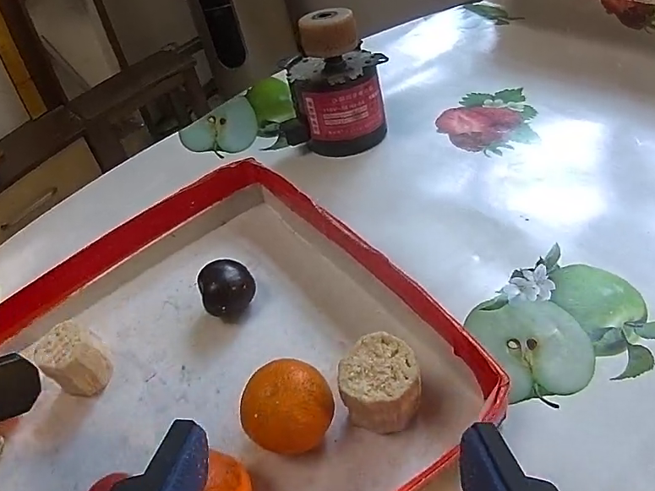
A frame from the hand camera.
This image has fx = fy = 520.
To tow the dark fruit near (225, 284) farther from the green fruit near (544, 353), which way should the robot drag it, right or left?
left
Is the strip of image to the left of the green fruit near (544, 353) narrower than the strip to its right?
no
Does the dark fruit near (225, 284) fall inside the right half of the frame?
no
